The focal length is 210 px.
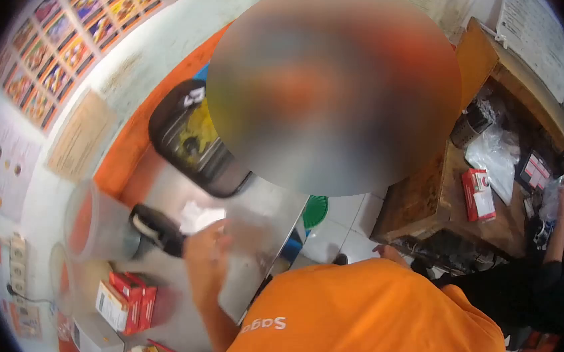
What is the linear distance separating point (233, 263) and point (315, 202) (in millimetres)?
584

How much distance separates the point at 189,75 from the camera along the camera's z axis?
28.90 inches

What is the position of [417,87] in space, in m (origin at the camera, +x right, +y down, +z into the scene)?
(0.594, -0.398, 0.695)

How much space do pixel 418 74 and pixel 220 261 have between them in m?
0.969

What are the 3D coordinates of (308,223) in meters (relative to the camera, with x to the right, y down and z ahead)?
(0.131, 0.235, 0.988)

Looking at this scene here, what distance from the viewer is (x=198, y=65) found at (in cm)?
74.4

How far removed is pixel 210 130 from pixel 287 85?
0.986 feet

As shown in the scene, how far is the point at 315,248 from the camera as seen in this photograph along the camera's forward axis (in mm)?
1239

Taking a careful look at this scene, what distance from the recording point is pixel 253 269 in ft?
1.609

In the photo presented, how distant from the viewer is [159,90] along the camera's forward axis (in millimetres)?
636

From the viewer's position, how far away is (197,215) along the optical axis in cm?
53.6

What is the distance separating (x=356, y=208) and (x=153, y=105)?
50.74 inches

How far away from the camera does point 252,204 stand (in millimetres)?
560

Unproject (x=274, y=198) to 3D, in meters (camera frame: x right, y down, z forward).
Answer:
(-0.021, 0.062, 0.563)

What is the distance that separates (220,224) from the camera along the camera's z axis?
0.313m

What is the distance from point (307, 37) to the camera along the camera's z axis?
1.981 ft
